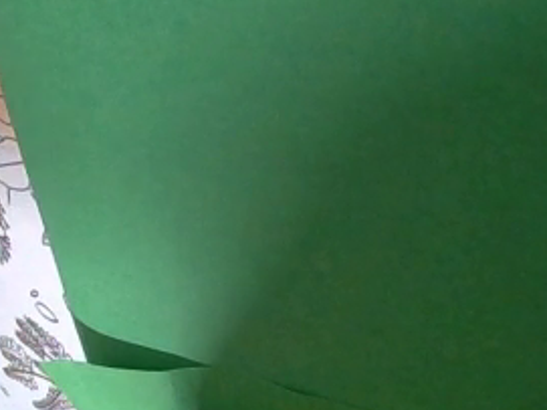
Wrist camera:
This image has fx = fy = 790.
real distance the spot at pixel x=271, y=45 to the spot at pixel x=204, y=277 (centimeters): 2.9
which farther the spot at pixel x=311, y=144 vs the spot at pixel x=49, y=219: spot at pixel x=49, y=219
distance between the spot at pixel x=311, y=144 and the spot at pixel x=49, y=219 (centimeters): 5.0
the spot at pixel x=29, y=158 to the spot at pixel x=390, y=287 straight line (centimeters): 5.4
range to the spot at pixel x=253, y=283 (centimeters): 7.6
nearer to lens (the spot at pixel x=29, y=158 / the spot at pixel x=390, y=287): spot at pixel x=390, y=287
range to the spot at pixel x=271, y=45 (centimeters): 6.3
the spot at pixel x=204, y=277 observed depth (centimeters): 8.2
